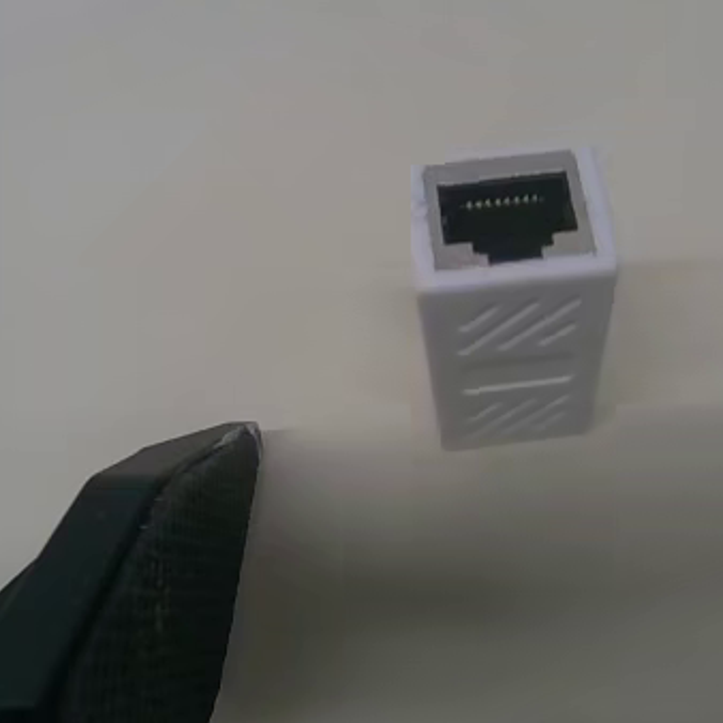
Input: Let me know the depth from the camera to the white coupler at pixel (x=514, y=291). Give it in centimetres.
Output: 8.6 cm
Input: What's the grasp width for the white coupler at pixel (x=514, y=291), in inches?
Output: 0.8 in
